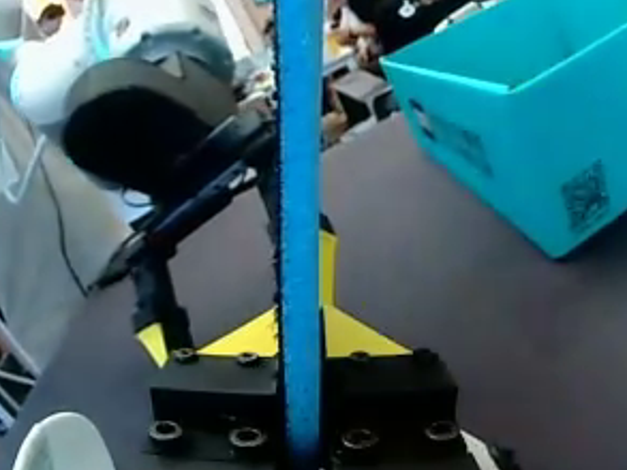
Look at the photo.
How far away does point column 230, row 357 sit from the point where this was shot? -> 9.0 centimetres
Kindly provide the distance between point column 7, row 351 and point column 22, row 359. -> 8.9 centimetres
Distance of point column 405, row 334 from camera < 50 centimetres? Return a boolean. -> true
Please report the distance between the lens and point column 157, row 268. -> 25.9 centimetres
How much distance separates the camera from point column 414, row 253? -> 43.1 centimetres
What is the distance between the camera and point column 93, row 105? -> 19.5 centimetres
